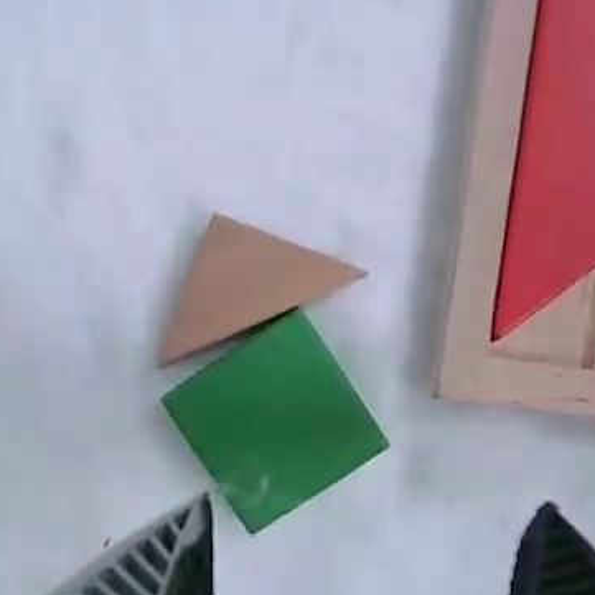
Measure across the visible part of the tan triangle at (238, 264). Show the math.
Real span ≈ 2.3 cm
Endpoints: (217, 215), (263, 322)
Span in the image = √((263 - 217)² + (322 - 215)²) = 116 px
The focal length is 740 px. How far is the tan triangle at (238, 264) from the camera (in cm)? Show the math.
Depth = focal length × real span / span in the image = 740 × 2.3 / 116 = 14.7 cm
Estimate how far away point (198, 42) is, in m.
0.155
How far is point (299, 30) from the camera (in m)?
0.154
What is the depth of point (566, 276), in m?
0.148
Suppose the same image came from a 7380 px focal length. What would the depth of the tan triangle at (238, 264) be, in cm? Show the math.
Depth = focal length × real span / span in the image = 7380 × 2.3 / 116 = 146.3 cm
